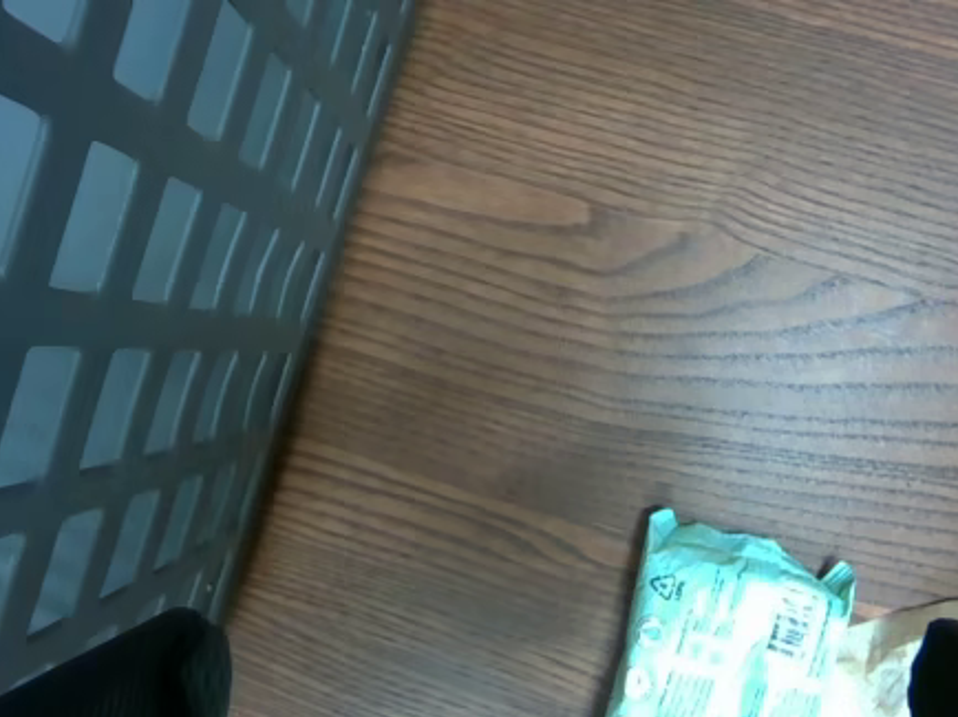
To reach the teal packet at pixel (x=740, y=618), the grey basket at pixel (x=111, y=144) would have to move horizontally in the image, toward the right.
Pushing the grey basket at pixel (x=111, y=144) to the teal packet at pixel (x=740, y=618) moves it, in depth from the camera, farther
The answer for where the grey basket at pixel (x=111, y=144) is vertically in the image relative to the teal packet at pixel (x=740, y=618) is up.
